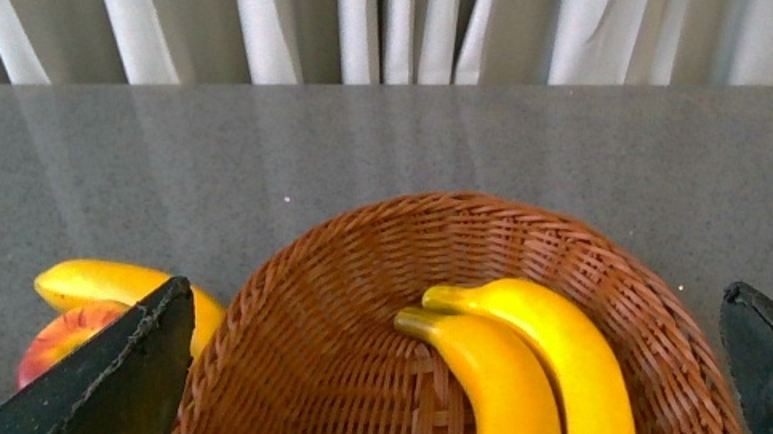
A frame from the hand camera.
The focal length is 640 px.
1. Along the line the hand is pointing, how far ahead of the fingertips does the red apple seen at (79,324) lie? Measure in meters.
Approximately 0.178 m.
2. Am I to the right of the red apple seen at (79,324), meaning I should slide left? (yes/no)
Yes
